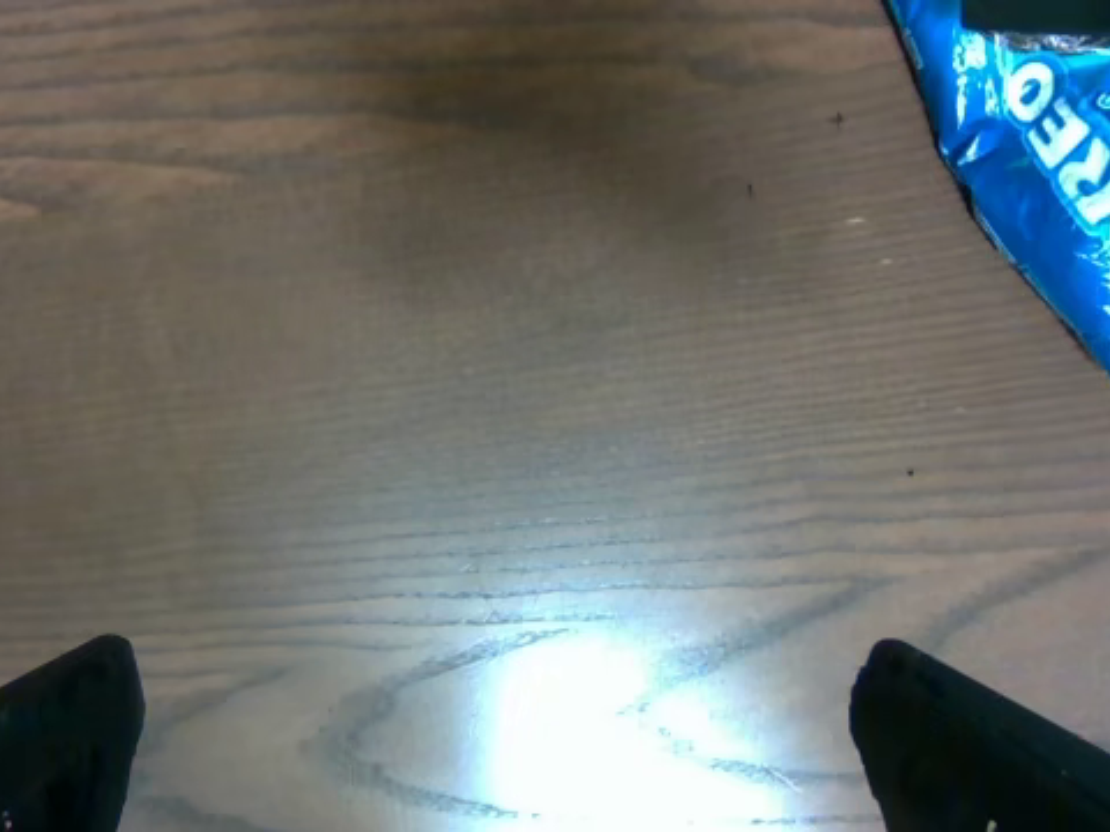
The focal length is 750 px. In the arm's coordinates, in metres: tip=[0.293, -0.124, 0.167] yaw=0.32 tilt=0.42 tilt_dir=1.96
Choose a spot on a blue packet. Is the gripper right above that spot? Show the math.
Blue packet: pixel (1104, 234)
Going straight down, the gripper lands at: (503, 494)
Gap right in the image ~ 0.195 m
Gap up in the image ~ 0.089 m
Image right, in the arm's axes = (cos(yaw), sin(yaw)) = (cos(0.32), sin(0.32)) = (0.949, 0.315)
Image up, in the arm's axes = (-sin(yaw), cos(yaw)) = (-0.315, 0.949)
Move = gap right * image right + gap up * image up = 0.195 * (0.949, 0.315) + 0.089 * (-0.315, 0.949) = (0.157, 0.146) m
Goal = tip + move = (0.293, -0.124) + (0.157, 0.146) = (0.450, 0.022) m
Distance to move = sqrt(0.157**2 + 0.146**2) = 0.214 m
Lined up (within 0.02 m)? 0.214 >= 0.02, so no
